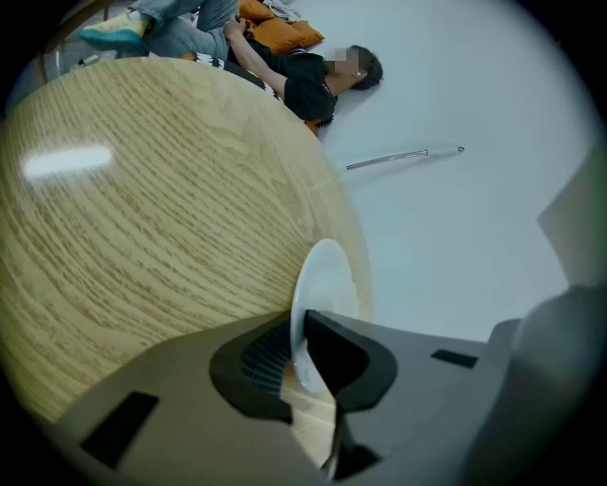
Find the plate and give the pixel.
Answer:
(327,280)

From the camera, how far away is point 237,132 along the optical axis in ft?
0.273

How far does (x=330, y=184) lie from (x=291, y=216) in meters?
0.119

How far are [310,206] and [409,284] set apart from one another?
0.681 metres

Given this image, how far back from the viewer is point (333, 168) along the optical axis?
0.232m

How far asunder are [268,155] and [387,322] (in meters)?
0.900

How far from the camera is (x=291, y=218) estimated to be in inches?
4.79

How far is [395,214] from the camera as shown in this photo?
21.57 inches

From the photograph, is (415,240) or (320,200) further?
(415,240)

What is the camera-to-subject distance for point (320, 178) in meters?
0.181

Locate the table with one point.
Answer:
(141,237)

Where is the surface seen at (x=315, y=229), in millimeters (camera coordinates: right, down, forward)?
(13, -15, 153)

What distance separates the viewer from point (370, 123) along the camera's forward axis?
498 mm

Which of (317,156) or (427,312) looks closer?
(317,156)

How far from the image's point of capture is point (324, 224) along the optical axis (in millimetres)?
171

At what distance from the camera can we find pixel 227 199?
0.251ft

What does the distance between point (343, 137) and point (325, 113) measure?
14.8 centimetres

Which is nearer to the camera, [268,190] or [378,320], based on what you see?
[268,190]

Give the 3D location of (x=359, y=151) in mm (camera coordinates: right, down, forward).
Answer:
(257, -421, 562)
